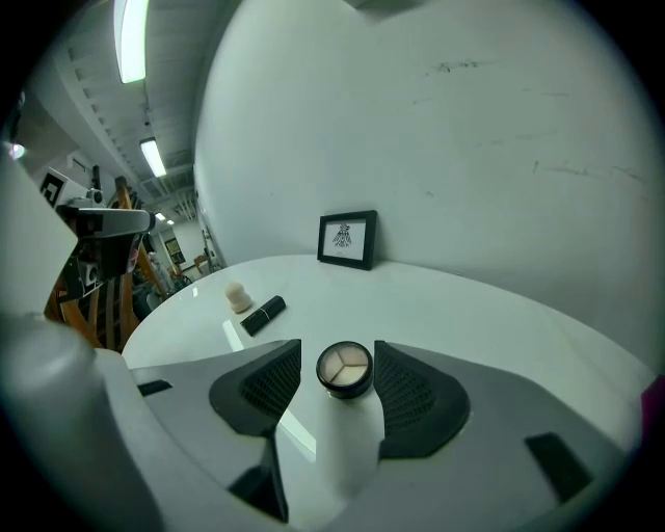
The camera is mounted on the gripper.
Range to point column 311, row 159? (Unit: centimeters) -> 33.5 centimeters
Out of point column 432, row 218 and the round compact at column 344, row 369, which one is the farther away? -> point column 432, row 218
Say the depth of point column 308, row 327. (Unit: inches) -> 7.7 inches
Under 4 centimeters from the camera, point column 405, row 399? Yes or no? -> no
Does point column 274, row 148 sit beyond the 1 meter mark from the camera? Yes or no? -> no
